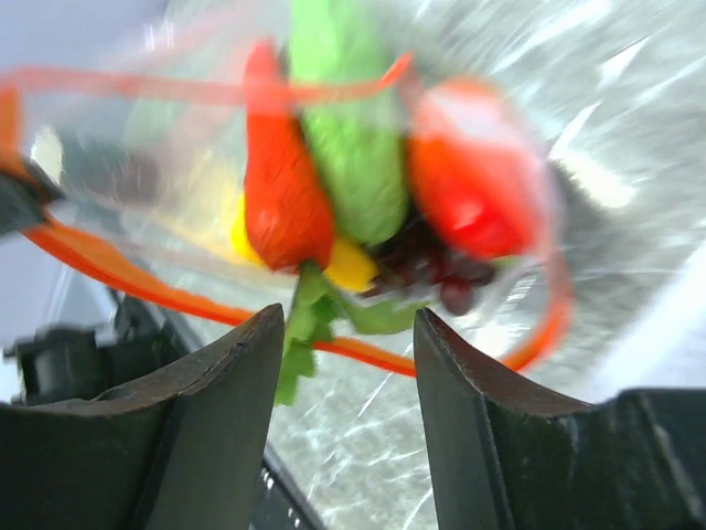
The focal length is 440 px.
Q: How far away from the viewer does the surface at [622, 369] sit? Round it.
A: 10 inches
Q: Let me know the depth of the surface at [490, 331]. Round it.
A: 12 inches
Q: Which sits closer to the camera, the surface at [558, 54] or the surface at [388, 239], in this frame?
A: The surface at [388, 239]
Q: Along the viewing direction, how far away is the surface at [640, 168]? Round it.
A: 10 inches
